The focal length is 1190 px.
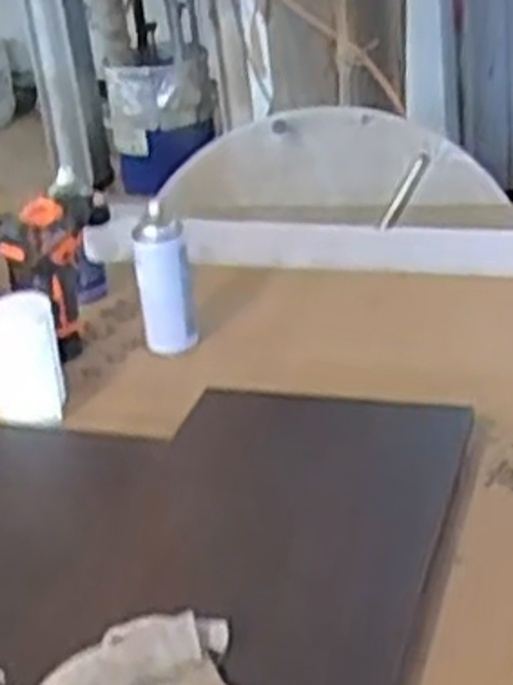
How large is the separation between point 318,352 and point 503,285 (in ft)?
0.987

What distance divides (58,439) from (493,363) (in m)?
0.515

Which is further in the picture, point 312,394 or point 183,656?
point 312,394

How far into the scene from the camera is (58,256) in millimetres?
1504

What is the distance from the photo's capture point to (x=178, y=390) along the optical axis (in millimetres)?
1412

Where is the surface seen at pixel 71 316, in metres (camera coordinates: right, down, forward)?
(-0.236, -0.036, 1.564)

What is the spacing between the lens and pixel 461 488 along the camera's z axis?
1210 mm

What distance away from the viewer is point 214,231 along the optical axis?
73.10 inches

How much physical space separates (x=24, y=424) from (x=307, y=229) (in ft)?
2.031

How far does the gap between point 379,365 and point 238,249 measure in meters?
0.499

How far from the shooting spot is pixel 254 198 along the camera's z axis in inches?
85.84

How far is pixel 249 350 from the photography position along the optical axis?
1.509 meters

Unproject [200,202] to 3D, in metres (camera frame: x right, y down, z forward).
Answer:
(-0.103, -0.259, 2.195)

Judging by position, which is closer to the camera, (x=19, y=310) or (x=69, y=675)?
(x=69, y=675)

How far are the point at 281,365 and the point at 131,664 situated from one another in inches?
22.21

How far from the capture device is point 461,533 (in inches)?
45.11

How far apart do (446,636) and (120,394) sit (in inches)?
21.15

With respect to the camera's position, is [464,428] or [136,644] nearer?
[136,644]

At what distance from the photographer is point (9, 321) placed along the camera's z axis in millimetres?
1423

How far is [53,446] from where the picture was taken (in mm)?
1345

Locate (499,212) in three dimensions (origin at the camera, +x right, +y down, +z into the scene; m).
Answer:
(0.414, -0.220, 2.000)
